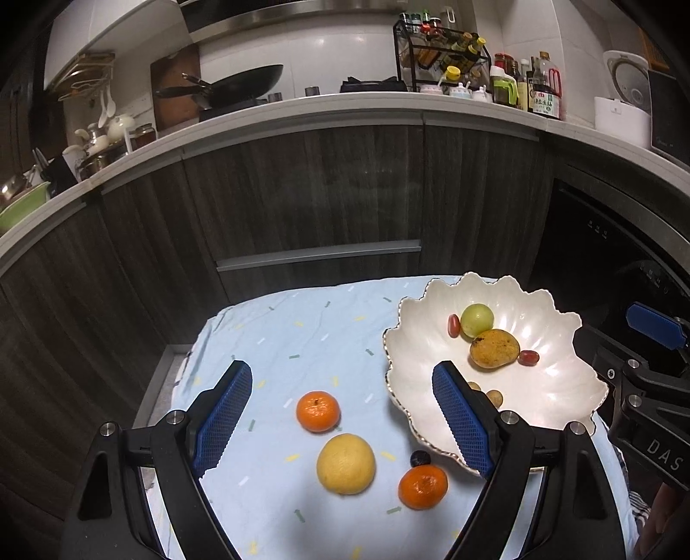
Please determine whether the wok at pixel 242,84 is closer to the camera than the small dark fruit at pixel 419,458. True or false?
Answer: False
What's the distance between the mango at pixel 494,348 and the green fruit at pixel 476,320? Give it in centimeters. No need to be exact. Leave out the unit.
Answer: 5
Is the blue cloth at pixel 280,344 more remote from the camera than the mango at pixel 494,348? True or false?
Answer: True
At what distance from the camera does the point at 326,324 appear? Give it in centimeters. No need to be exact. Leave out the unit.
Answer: 40
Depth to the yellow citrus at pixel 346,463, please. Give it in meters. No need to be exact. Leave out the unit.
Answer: 0.19
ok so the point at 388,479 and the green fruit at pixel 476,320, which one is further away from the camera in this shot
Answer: green fruit at pixel 476,320
